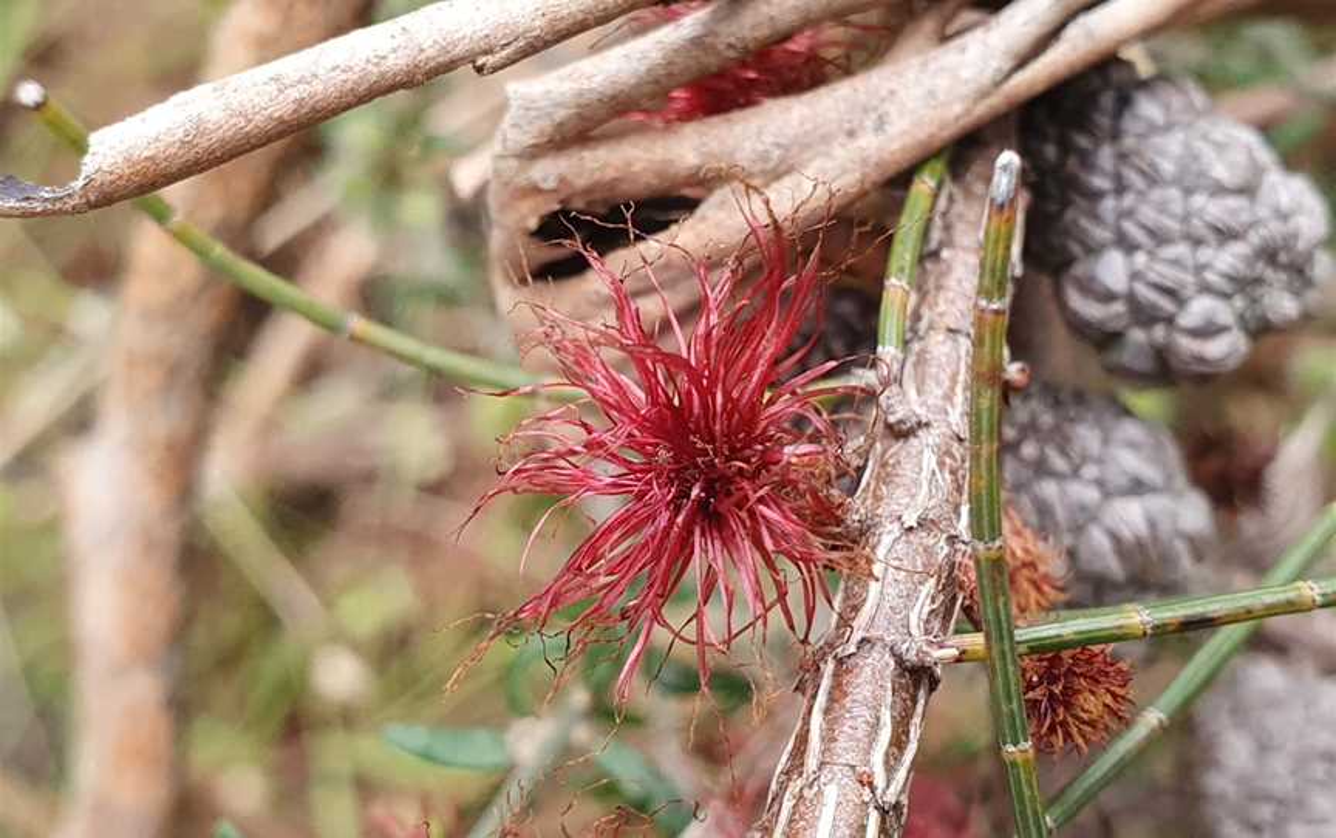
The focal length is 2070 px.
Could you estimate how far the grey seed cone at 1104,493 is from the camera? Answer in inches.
Close to 5.6 in.
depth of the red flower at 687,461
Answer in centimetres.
Roughly 12.5 cm.
